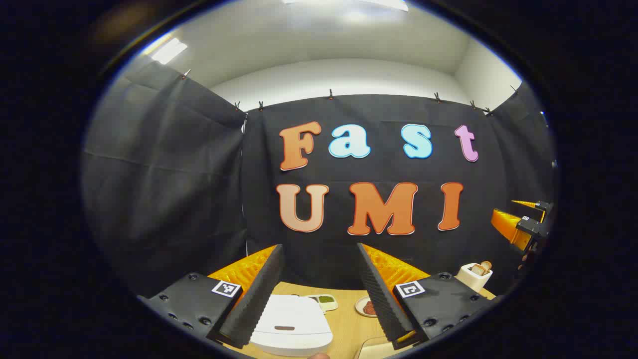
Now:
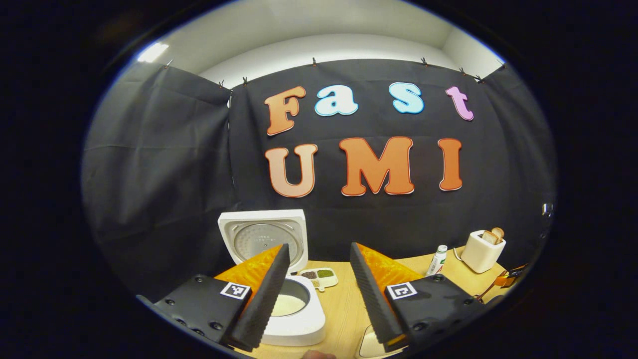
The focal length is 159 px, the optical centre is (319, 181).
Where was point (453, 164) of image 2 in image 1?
[453, 206]
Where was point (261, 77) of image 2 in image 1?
[278, 104]
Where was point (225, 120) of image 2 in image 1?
[238, 146]
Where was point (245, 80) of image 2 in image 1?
[261, 104]
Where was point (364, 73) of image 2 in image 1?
[379, 112]
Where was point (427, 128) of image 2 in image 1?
[433, 173]
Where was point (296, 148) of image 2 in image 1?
[308, 187]
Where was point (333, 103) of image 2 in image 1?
[346, 145]
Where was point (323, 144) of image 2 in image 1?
[334, 186]
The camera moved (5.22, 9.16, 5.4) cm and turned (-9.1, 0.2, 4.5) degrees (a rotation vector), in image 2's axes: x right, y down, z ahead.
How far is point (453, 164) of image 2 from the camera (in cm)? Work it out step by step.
In image 1: (453, 206)
Lens distortion: too large to triangulate
Estimated depth ≈ 56.4 cm
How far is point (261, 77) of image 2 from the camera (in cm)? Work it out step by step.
In image 1: (278, 104)
Lens distortion: too large to triangulate
Estimated depth ≈ 86.5 cm
